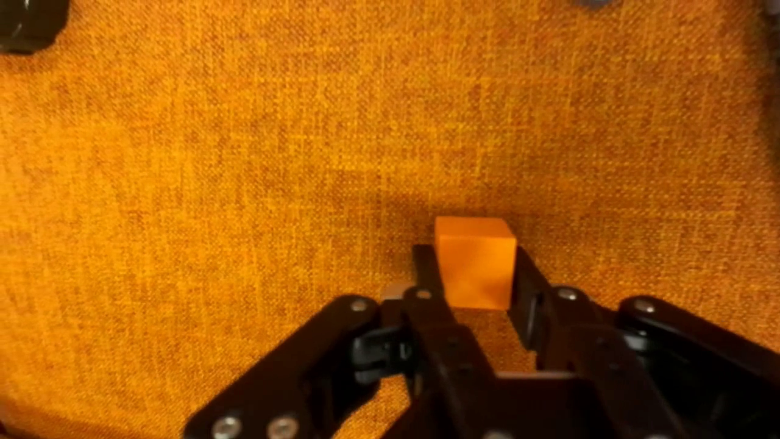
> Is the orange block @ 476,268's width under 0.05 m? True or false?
true
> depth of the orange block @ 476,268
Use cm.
14.6
